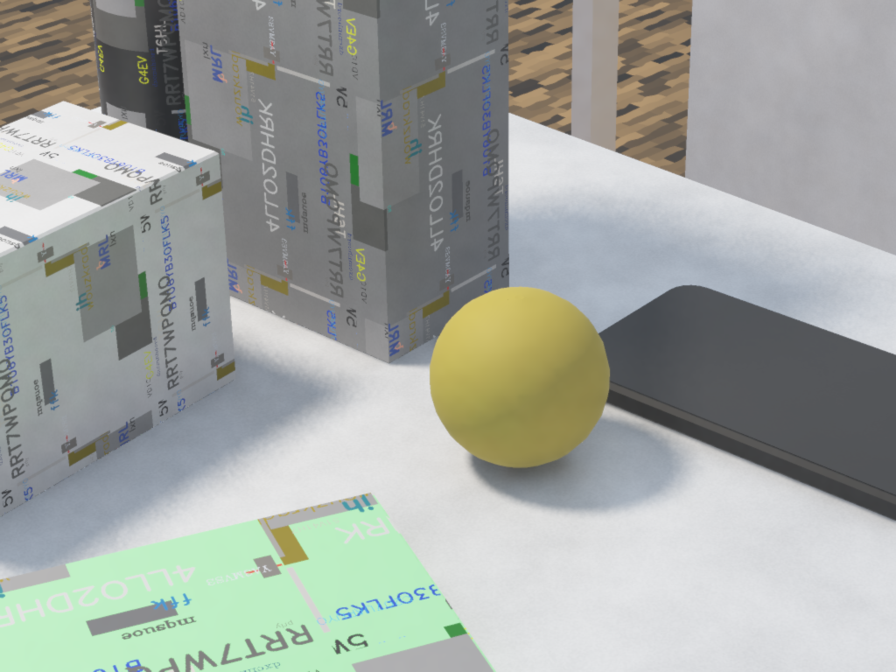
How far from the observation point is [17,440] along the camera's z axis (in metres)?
0.609

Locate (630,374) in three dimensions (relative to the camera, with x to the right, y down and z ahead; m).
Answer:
(0.058, 0.012, 0.665)

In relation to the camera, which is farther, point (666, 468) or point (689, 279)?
point (689, 279)

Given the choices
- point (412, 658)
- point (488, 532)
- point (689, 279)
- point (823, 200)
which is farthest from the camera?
point (823, 200)

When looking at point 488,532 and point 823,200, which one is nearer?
point 488,532

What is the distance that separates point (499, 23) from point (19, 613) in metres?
0.252

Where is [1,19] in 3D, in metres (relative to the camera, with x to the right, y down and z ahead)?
(-0.785, -0.556, 3.658)

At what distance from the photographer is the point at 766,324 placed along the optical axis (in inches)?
27.27

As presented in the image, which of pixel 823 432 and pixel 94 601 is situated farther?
pixel 823 432

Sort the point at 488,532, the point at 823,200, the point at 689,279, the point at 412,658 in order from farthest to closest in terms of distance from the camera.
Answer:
1. the point at 823,200
2. the point at 689,279
3. the point at 488,532
4. the point at 412,658

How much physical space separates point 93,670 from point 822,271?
329mm

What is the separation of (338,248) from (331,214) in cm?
1.2

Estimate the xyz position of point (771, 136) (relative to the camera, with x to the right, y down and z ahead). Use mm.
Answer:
(182, -112, 1174)

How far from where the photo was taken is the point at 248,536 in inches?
22.79

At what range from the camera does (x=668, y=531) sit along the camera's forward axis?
60.2 centimetres

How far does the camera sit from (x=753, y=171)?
1.192 metres

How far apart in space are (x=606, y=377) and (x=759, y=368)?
0.072 metres

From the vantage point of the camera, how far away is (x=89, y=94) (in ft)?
10.992

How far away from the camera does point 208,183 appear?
0.643m

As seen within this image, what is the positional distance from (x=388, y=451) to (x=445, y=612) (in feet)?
0.341

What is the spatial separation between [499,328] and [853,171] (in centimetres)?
58.1

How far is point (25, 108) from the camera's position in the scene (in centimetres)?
330.3

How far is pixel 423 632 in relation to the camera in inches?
21.24
